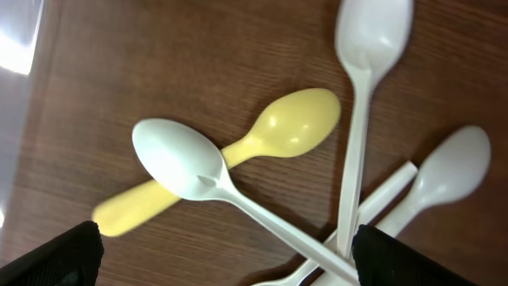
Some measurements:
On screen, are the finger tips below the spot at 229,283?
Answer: No.
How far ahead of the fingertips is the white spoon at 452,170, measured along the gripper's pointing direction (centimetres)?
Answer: About 6.9 cm.
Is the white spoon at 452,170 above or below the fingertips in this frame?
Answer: Above.
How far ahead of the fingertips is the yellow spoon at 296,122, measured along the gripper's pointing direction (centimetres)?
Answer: About 7.2 cm.
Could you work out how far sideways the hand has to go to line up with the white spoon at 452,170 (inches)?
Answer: 5.2 in right.
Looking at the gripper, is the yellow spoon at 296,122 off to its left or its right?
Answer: Right.
